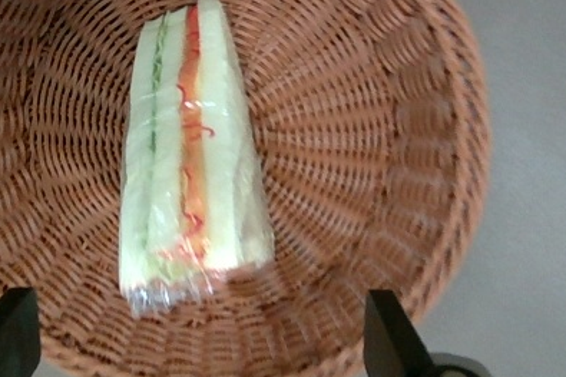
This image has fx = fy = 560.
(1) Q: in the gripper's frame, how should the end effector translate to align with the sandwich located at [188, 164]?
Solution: 0.012m to the left, 0.022m up.
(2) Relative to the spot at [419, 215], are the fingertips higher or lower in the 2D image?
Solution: Lower.
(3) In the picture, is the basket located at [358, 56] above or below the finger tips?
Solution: Above.
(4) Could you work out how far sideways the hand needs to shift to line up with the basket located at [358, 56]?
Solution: 0.075m to the right.
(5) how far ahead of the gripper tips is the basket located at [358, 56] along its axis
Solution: 0.160m.
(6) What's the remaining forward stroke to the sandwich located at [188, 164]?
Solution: 0.074m.
